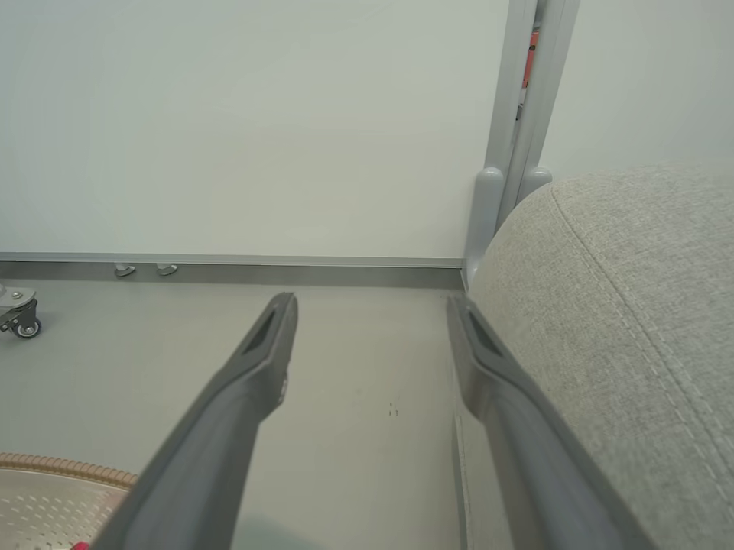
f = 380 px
What's the range from the camera to the grey post seen at <519, 153>? A rough figure will do. Don't use digits.
Twenty-one inches
What's the range from the camera to the grey seat seen at <671, 306>? A rough figure will do. Don't use digits.
Six inches
What's the range from the camera to the spot at <149, 147>? A rough figure will do. Don't use digits.
Twenty-one inches
What's the range from the camera to the spot at <34, 412>? A rough figure will do. Don't use digits.
Nineteen inches
What's the range from the camera to the spot at <283, 169>? A rough figure will do. Don't use digits.
Twenty-two inches
What's the range from the camera to the spot at <550, 273>? A rough figure will do. Don't use digits.
Eight inches
